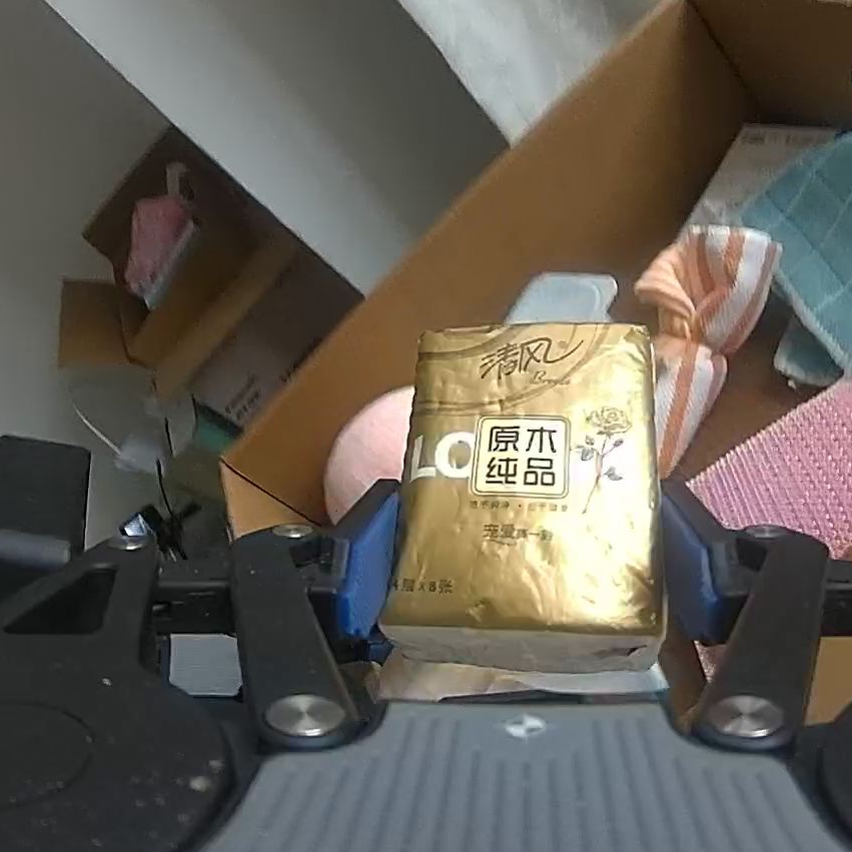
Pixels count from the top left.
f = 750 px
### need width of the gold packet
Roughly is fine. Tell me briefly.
The width of the gold packet is 0.04 m.

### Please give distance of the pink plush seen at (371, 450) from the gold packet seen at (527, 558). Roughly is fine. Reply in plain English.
Straight-line distance, the pink plush seen at (371, 450) to the gold packet seen at (527, 558): 0.28 m.

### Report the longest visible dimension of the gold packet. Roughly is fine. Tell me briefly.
The length of the gold packet is about 0.06 m.

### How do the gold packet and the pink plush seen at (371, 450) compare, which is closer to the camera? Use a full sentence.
Comparing the gold packet with the pink plush seen at (371, 450), the nearer to the camera is the gold packet.

